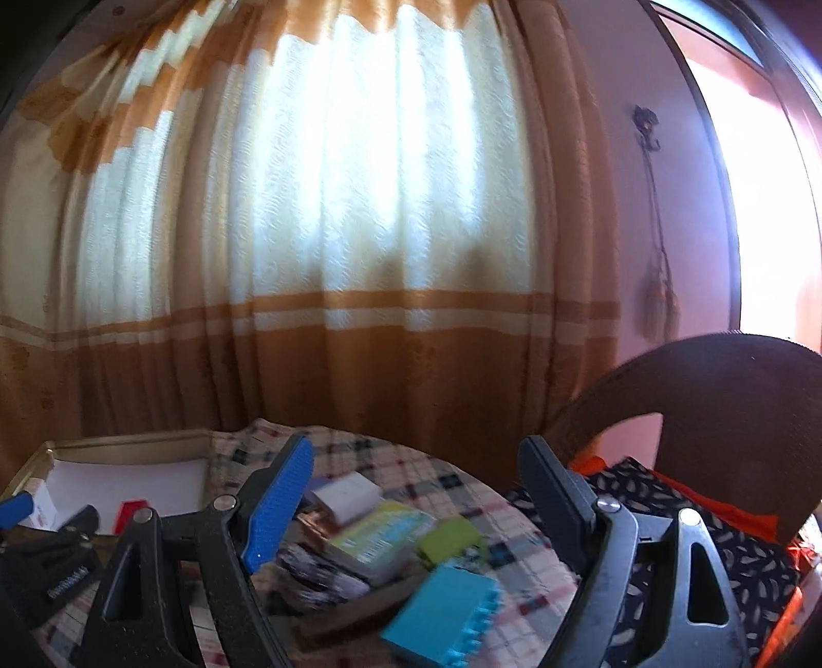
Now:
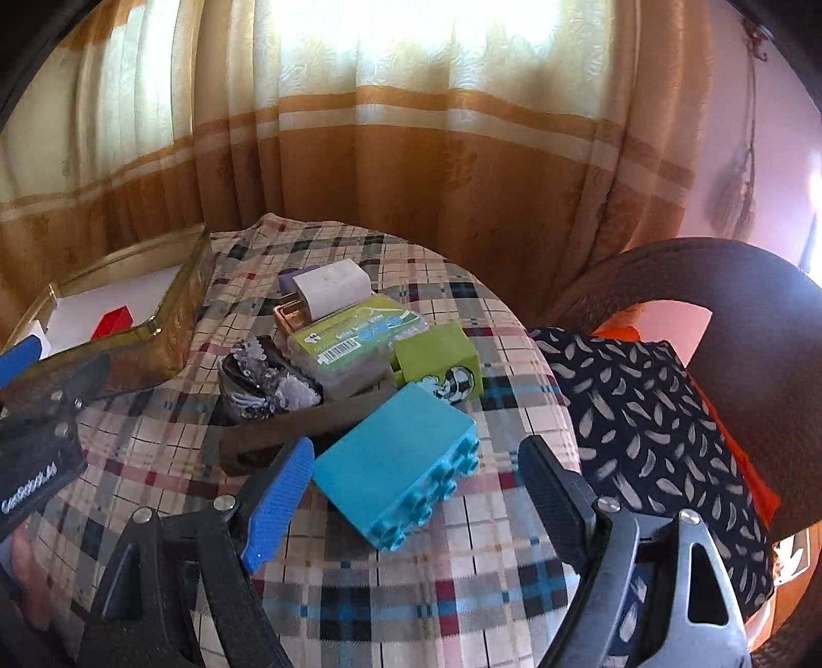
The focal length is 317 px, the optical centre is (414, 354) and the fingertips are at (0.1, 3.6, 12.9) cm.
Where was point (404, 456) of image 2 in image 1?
[449, 611]
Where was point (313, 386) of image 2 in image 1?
[360, 579]
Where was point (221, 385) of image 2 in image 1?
[279, 583]
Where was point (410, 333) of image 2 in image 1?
[424, 528]
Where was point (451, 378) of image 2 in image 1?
[465, 554]
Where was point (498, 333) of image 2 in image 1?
[487, 510]
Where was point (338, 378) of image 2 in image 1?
[379, 570]
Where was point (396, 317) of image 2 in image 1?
[409, 517]
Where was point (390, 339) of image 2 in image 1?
[410, 536]
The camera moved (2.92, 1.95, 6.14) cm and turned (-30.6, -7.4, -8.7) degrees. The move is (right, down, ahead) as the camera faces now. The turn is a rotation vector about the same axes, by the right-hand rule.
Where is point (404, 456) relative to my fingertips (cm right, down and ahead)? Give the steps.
Same point in image 1: (449, 611)
Lens distortion: large, but it mostly cancels out here
Corrected for the turn = (449, 611) rotated by (30.6, 7.4, 8.7) degrees = (459, 407)
Disparity in x = 459 − 404 = 55 px
Pixels from centre = 459 − 414 = 45 px
Depth = (focal length × move right − pixels from centre × move ahead) ÷ disparity = (317 × 2.92 − 45 × 6.14) ÷ 55 = (925.64 − 276.3) ÷ 55 = 649.34 ÷ 55 = 11.8 cm
Right of the camera = (x − centre x) × depth ÷ focal length = (404 − 414) × 11.8 ÷ 317 = -0.4 cm
Down from the camera = (y − centre y) × depth ÷ focal length = (456 − 354) × 11.8 ÷ 317 = 3.8 cm
From the fingertips = (right, down, depth) − fingertips = (-0.4, 3.8, 11.8) − (0.1, 3.6, 12.9) = (-0.5, 0.2, -1.1) cm
Between the fingers? yes
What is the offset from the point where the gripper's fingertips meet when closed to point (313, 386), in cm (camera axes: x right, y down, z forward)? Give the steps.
Same point in image 1: (360, 579)
Lens distortion: too large to triangulate
Depth by eye ≈ 15.9 cm
Right of the camera ≈ -5.3 cm
Down from the camera ≈ 1.7 cm
From the fingertips = (right, down, depth) − fingertips = (-5.3, 1.7, 15.9) − (0.1, 3.6, 12.9) = (-5.4, -1.9, 3.0) cm
Between the fingers? no
